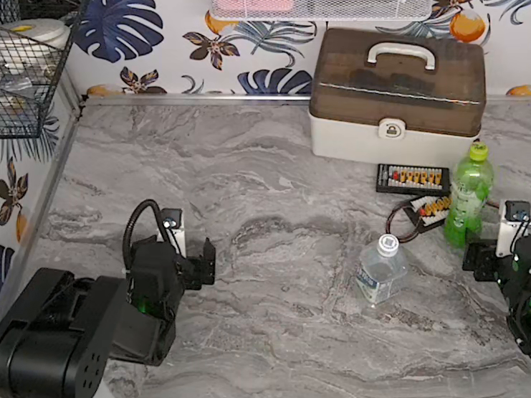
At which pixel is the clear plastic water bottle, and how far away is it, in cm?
(378, 275), 82.0 cm
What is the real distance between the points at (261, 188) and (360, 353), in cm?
38.0
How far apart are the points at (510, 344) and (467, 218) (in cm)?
21.7
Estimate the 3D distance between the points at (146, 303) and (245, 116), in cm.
55.6
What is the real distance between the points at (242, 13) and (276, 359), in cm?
58.5
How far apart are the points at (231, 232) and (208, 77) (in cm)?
41.0
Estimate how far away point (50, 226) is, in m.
1.029
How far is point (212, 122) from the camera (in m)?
1.205
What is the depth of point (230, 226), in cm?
103.0
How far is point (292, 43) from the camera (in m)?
1.166
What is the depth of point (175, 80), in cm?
125.4
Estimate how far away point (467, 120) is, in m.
0.993
